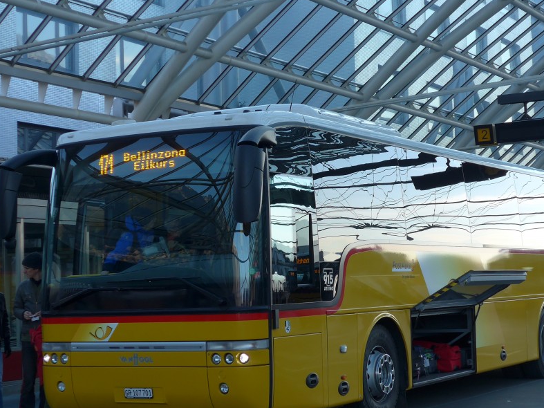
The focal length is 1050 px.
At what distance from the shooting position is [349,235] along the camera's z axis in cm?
1062

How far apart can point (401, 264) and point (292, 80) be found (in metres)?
16.5

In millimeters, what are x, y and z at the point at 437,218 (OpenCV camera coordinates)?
(2007, 180, 12662)

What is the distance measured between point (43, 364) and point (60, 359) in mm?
318

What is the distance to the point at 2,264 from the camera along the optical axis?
15.3 m

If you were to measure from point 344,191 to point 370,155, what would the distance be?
2.86 ft

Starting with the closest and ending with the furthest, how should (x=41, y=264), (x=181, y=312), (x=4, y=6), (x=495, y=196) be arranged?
(x=181, y=312) → (x=41, y=264) → (x=495, y=196) → (x=4, y=6)

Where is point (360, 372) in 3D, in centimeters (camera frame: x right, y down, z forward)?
(90, 171, 1060)

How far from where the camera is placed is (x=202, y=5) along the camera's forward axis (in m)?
23.9

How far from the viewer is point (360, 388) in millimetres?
10586

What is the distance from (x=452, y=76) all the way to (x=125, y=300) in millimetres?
25254

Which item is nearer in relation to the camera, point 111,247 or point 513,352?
point 111,247

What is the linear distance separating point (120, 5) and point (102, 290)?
13.5 m

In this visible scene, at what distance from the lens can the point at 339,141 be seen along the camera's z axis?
10.8m

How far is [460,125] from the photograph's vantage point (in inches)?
1429

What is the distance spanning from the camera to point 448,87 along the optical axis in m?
33.5

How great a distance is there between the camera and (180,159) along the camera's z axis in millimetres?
9635

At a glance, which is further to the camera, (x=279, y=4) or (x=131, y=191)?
(x=279, y=4)

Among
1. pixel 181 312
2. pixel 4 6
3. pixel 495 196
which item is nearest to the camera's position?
pixel 181 312

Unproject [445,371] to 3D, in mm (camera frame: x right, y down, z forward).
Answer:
(2134, 2063, 12800)

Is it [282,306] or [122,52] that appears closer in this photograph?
[282,306]

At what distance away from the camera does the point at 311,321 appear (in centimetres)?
979

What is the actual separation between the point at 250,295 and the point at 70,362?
1953mm
